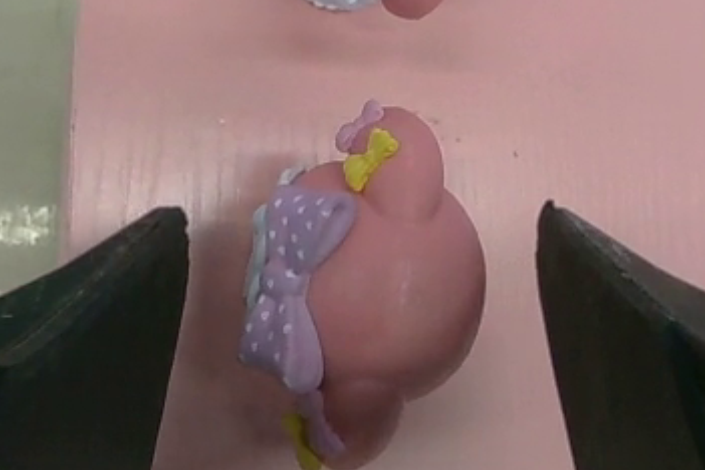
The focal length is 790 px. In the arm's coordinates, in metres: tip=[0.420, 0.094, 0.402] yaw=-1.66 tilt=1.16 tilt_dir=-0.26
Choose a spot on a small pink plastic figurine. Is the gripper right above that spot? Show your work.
Small pink plastic figurine: at (364, 274)
Where the gripper would land: (358, 215)
Offset right in the image: about -0.010 m
Offset up in the image: about -0.013 m
Image right, in the arm's axes = (cos(yaw), sin(yaw)) = (cos(-1.66), sin(-1.66)) = (-0.089, -0.996)
Image up, in the arm's axes = (-sin(yaw), cos(yaw)) = (0.996, -0.089)
Move = offset right * image right + offset up * image up = -0.010 * (-0.089, -0.996) + (-0.013) * (0.996, -0.089) = (-0.012, 0.011) m
New position = tip + move = (0.420, 0.094) + (-0.012, 0.011) = (0.408, 0.105) m
Length of the move = sqrt((-0.012)^2 + 0.011^2) = 0.016 m
Lined up (within 0.02 m)? 0.016 < 0.02, so yes
